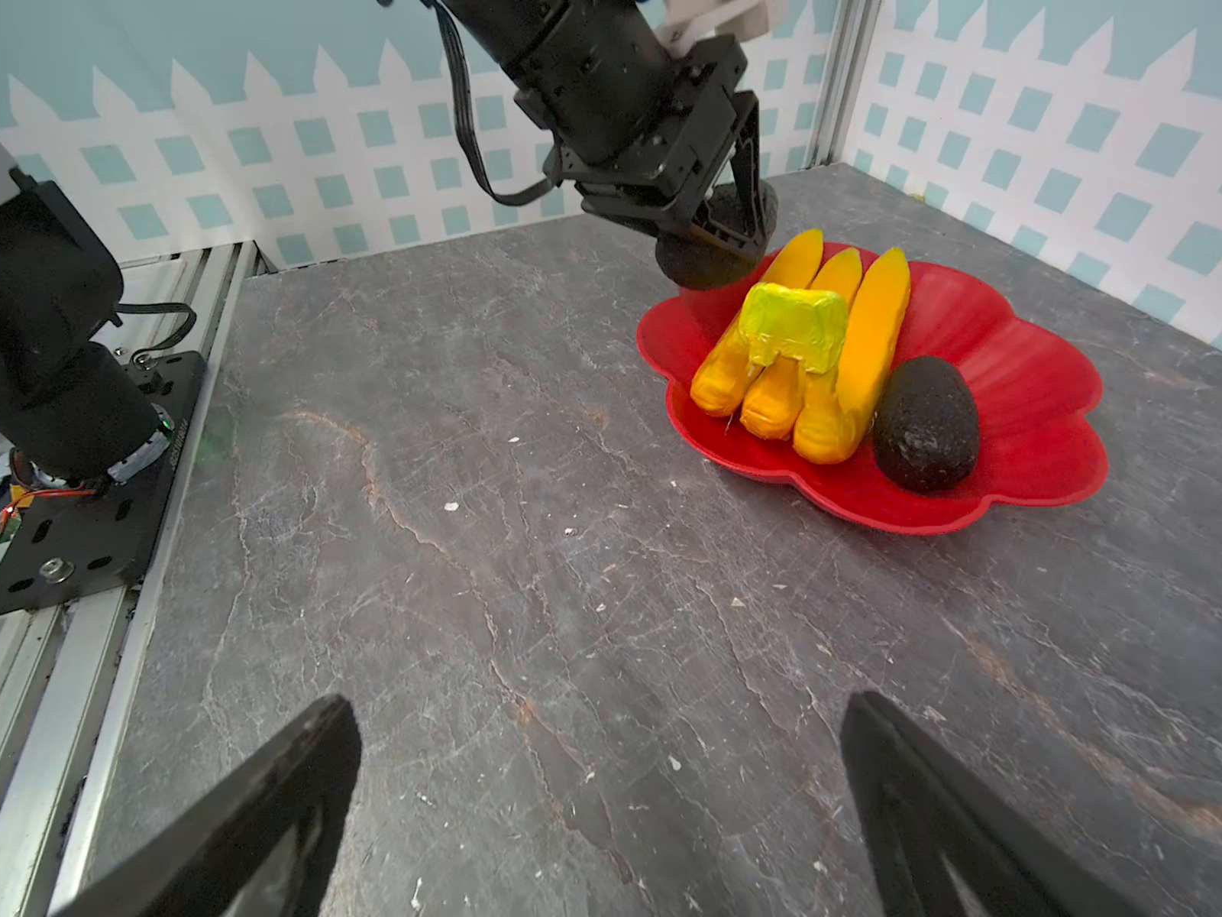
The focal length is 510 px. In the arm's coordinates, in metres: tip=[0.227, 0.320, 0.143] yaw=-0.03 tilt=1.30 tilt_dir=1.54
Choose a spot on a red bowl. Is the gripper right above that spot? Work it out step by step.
Red bowl: at (1032, 380)
Going straight down, the gripper lands at: (600, 881)
Gap right in the picture ≈ 0.258 m
Gap up in the picture ≈ 0.207 m
Picture right, in the arm's axes = (cos(yaw), sin(yaw)) = (cos(-0.03), sin(-0.03)) = (1.000, -0.030)
Picture up, in the arm's axes = (-sin(yaw), cos(yaw)) = (0.030, 1.000)
Move = gap right × picture right + gap up × picture up = 0.258 × (1.000, -0.030) + 0.207 × (0.030, 1.000) = (0.264, 0.199) m
New position = tip + move = (0.227, 0.320) + (0.264, 0.199) = (0.491, 0.519) m
Length of the move = √(0.264² + 0.199²) = 0.331 m
Lined up (within 0.02 m)? 0.331 ≥ 0.02, so no
